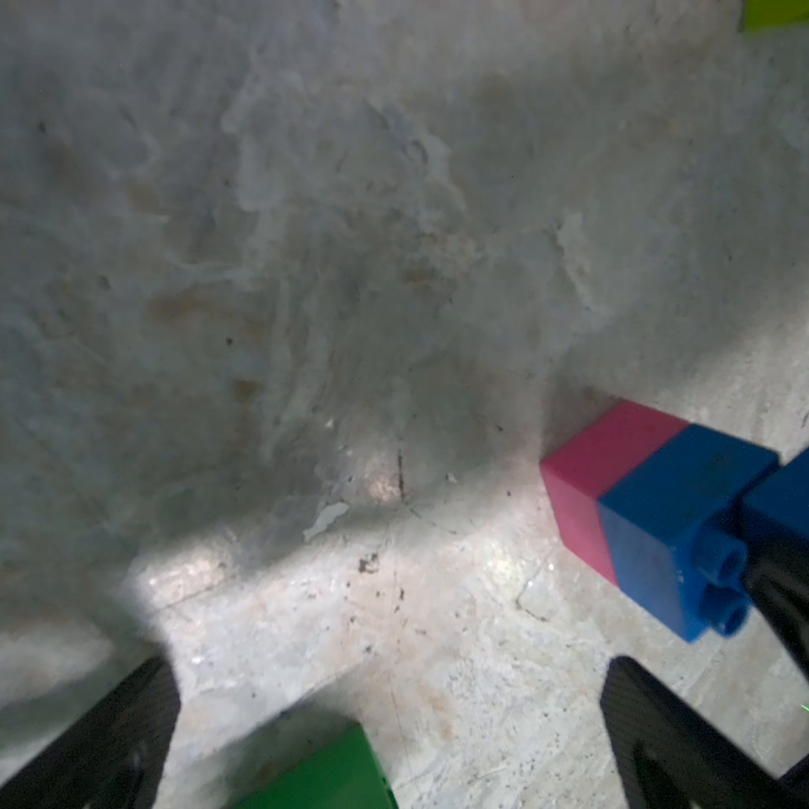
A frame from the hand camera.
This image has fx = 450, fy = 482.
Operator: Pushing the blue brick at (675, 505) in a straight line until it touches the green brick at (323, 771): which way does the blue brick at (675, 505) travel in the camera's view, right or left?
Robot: left
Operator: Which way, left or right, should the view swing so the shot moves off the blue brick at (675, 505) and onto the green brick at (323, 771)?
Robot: left
